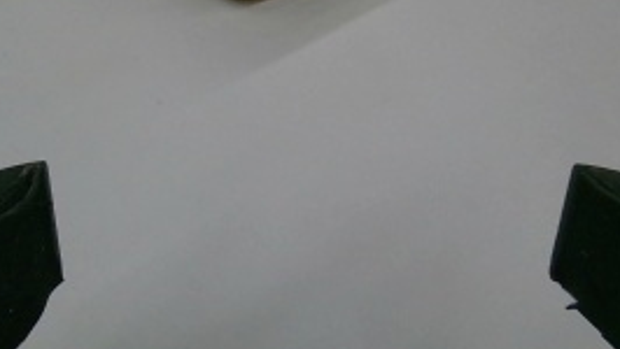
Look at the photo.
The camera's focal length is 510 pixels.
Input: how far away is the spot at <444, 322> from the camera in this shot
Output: The camera is separated from the spot at <444, 322> by 18.0 cm.
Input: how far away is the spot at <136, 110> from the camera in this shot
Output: The camera is separated from the spot at <136, 110> by 24.4 cm.
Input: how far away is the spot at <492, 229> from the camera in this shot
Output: The camera is separated from the spot at <492, 229> by 20.5 cm.
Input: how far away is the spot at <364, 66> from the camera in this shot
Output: The camera is separated from the spot at <364, 66> by 26.8 cm.
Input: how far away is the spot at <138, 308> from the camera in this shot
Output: The camera is separated from the spot at <138, 308> by 17.8 cm.
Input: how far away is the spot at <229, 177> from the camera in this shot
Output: The camera is separated from the spot at <229, 177> by 21.8 cm.
